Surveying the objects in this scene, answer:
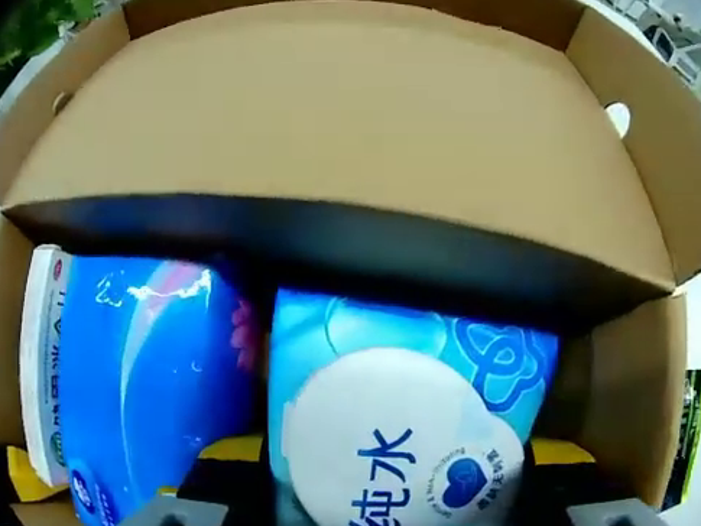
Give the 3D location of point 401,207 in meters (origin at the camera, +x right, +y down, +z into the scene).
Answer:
(0.009, -0.010, 0.055)

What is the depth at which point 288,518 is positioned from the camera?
0.065 m

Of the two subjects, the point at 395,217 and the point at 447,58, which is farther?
the point at 447,58

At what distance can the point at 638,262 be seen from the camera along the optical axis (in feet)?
0.168

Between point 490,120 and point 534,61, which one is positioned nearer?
point 490,120

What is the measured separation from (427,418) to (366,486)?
0.083 ft

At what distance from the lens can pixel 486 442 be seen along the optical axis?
6.7 centimetres

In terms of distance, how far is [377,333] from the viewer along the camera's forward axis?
0.078 metres

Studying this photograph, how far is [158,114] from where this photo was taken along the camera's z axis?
75 mm

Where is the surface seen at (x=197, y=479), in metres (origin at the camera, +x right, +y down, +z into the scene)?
(-0.047, 0.059, 0.063)

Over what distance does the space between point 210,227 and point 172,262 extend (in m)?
0.029

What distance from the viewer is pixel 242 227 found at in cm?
7.0

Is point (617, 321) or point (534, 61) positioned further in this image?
point (534, 61)

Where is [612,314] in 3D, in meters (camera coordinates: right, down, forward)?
(0.081, 0.013, 0.068)

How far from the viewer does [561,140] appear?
0.224 feet

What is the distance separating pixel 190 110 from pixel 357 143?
5.4 centimetres

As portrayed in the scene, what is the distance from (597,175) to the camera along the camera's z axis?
6.3 centimetres

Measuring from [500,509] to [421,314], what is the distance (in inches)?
2.71

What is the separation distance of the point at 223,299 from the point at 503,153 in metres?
0.088

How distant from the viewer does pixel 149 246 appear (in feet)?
0.295
